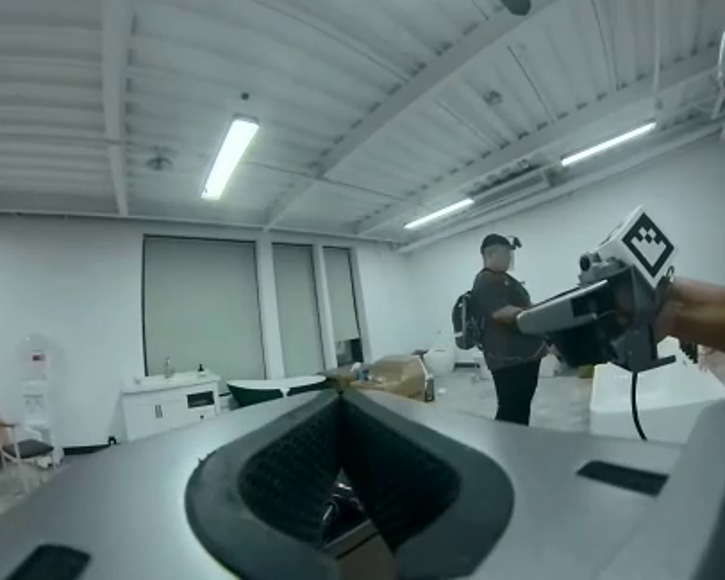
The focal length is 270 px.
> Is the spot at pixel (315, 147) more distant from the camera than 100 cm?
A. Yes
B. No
A
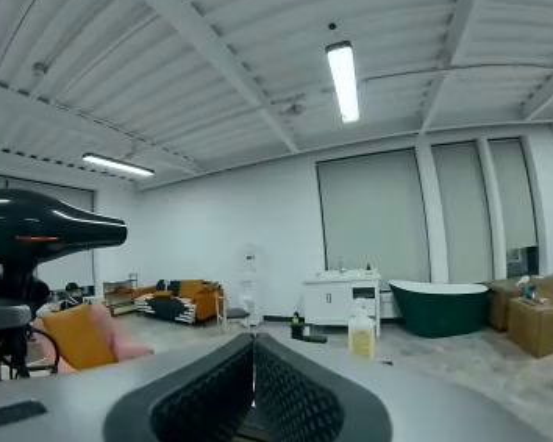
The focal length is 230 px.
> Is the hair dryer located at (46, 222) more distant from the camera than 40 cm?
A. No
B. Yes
A
